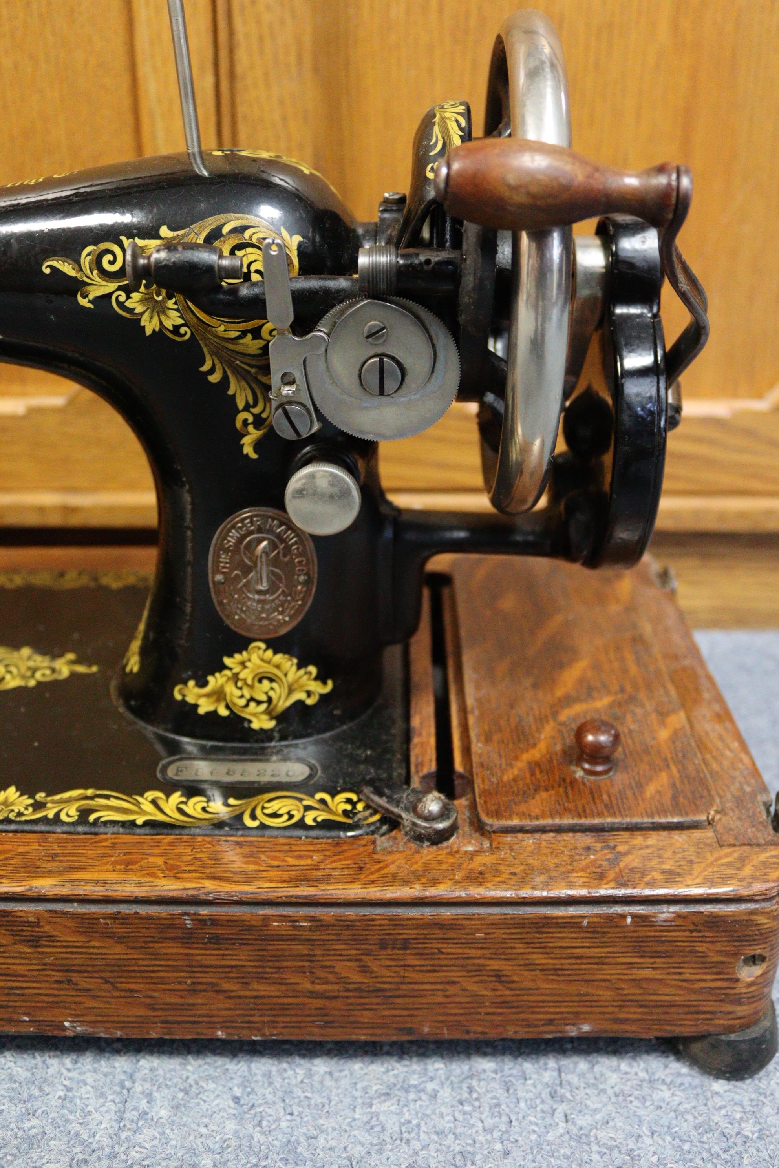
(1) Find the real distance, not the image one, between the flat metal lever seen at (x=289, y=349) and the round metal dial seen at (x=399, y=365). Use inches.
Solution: 1.4 in
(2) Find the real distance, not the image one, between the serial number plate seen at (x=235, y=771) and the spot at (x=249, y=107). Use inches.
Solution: 12.3 in
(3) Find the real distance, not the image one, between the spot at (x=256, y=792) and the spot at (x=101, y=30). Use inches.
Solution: 13.8 in
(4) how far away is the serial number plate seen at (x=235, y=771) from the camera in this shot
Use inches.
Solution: 23.0 in
